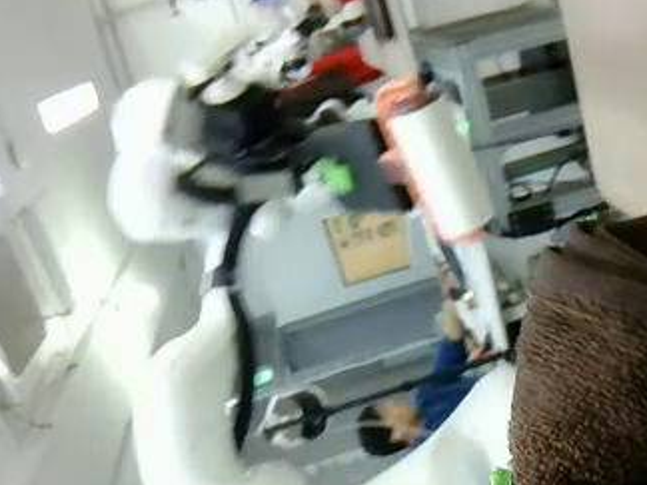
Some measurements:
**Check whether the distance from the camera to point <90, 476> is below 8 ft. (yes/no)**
No

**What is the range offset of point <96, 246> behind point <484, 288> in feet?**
Point <96, 246> is farther by 5.7 ft.

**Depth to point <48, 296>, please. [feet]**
The camera is 10.4 ft from point <48, 296>.

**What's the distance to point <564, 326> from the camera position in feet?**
Estimated at 0.4 ft.

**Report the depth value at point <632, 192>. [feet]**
Approximately 2.5 ft.

